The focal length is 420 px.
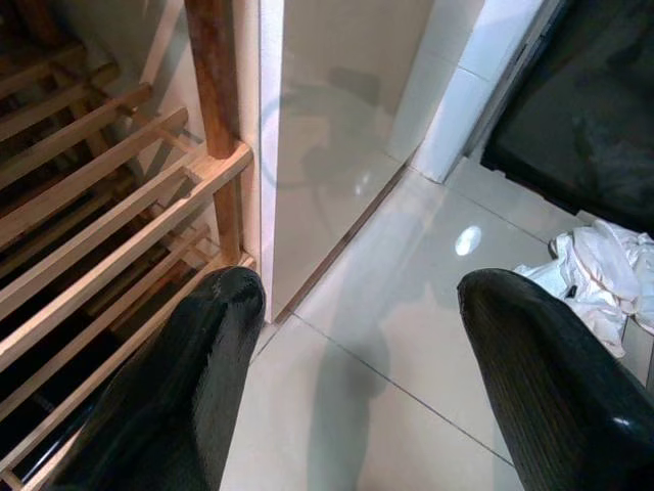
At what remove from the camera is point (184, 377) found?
2.39 inches

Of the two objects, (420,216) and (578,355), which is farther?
(420,216)

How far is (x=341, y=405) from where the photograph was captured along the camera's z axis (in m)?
0.723

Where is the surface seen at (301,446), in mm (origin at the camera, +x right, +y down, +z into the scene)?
(-47, 333, 685)

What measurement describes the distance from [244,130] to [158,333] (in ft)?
1.088

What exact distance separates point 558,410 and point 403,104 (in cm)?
65.4

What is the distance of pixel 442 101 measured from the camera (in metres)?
0.971

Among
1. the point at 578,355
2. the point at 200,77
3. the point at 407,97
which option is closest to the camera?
the point at 578,355

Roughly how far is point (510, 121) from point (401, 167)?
348 millimetres

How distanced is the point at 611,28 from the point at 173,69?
0.871 metres

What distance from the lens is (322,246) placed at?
29.90 inches

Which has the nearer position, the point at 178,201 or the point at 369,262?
the point at 178,201

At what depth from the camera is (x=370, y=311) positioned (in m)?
0.807

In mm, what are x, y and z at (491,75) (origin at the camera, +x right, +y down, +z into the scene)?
(335, -353, 865)

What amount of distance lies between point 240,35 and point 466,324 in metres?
0.267

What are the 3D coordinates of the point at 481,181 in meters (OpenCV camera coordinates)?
(0.346, -0.144, 0.953)

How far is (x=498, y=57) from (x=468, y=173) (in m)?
0.248

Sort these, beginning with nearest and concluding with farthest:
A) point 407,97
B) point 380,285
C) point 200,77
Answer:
point 200,77 < point 407,97 < point 380,285

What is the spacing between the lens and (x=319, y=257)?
2.559 ft

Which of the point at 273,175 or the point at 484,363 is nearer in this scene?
the point at 484,363

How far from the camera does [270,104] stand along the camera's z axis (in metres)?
0.335

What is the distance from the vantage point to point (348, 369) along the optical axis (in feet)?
2.479

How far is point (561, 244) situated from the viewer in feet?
2.971
